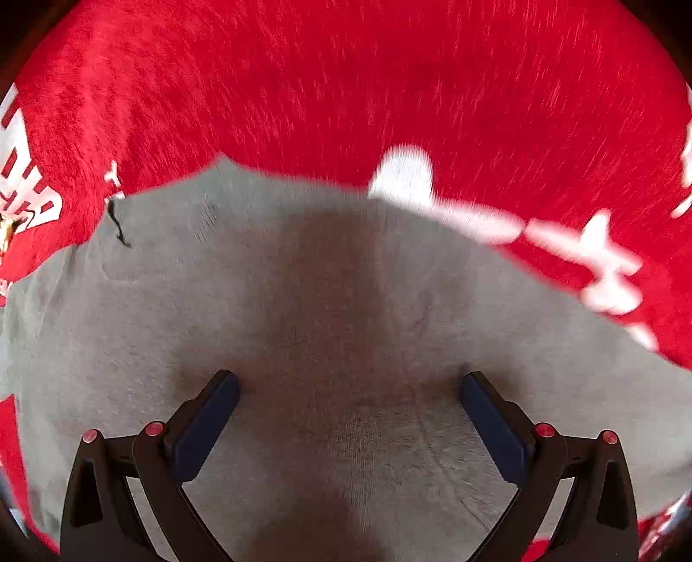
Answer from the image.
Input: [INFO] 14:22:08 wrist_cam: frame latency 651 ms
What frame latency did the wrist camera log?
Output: 651 ms
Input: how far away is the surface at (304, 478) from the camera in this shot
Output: 3.6 inches
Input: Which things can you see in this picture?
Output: grey cloth, fuzzy red fabric with white print, two gripper fingers
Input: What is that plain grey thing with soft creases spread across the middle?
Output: a piece of cloth
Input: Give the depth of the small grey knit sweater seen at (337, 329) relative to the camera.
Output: 4.6 inches
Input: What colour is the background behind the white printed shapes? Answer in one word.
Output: red
